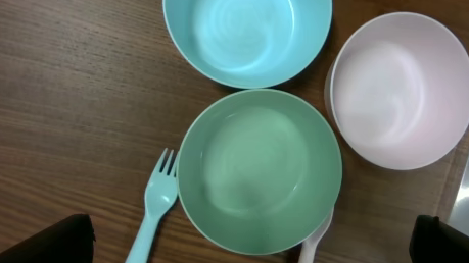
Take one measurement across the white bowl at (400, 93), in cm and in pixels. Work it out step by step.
Physical size ≈ 11.8 cm
Opposite edges: (349, 144), (456, 38)
Apparent size = √((456 − 349)² + (144 − 38)²) = 151 px
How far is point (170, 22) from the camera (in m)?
0.232
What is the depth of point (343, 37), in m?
0.290
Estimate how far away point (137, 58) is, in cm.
26.7
